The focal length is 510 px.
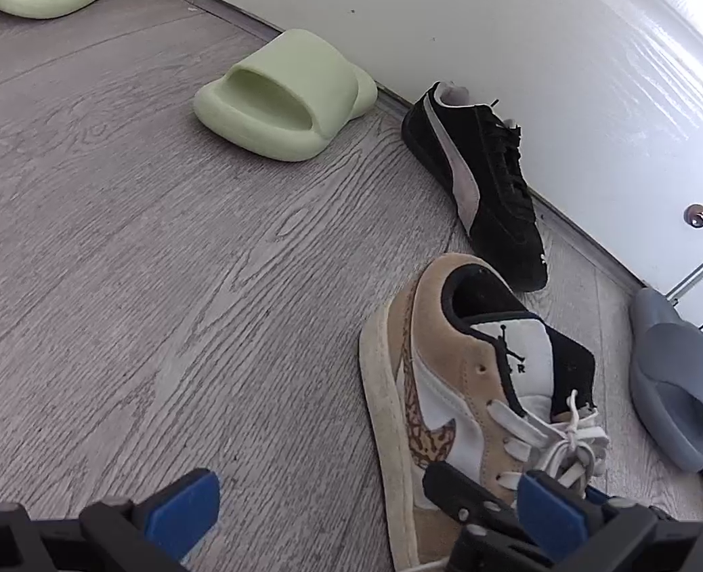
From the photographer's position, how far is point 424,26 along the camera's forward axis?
21.40 inches

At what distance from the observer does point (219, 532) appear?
20.5 centimetres

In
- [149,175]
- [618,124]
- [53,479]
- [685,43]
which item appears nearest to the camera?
[53,479]

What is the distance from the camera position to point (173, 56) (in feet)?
1.53

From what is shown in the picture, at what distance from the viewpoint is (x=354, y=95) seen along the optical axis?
0.47 m

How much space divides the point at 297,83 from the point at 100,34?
24.5 cm

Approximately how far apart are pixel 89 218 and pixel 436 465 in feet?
0.83

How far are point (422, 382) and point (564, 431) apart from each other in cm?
7.4

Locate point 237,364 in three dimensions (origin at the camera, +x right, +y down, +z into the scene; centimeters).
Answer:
(-6.4, 4.3, 27.1)

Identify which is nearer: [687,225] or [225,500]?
[225,500]

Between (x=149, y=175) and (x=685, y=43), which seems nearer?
(x=149, y=175)

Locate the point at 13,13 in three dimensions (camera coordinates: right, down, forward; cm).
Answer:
(-35.4, -30.3, 38.2)

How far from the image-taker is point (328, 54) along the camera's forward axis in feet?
1.42

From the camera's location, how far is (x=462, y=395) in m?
0.22

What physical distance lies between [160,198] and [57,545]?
283mm

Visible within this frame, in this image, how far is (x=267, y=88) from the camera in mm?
410

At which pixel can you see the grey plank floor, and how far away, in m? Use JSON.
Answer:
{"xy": [91, 287], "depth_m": 0.256}

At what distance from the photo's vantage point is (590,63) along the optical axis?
50.1 cm
